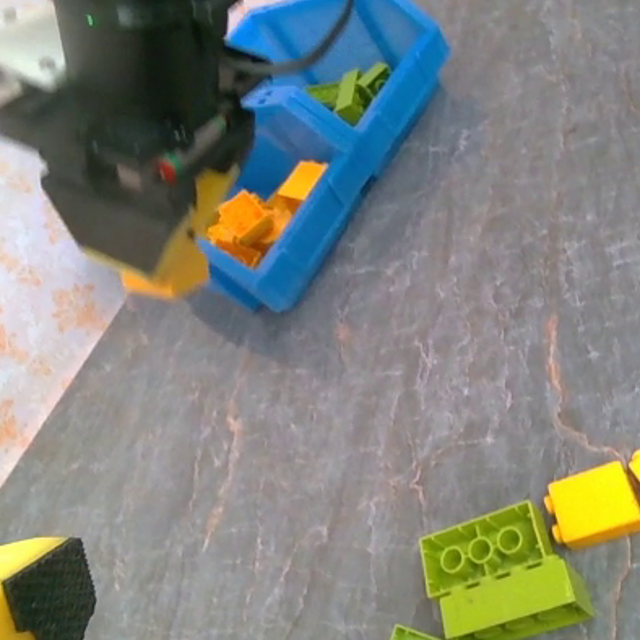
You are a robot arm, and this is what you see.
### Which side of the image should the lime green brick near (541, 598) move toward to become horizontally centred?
left

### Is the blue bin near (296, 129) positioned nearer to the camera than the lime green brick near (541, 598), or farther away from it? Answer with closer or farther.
farther

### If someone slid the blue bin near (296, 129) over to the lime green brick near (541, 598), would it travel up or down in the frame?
down

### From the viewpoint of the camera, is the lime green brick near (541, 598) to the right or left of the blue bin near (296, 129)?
right

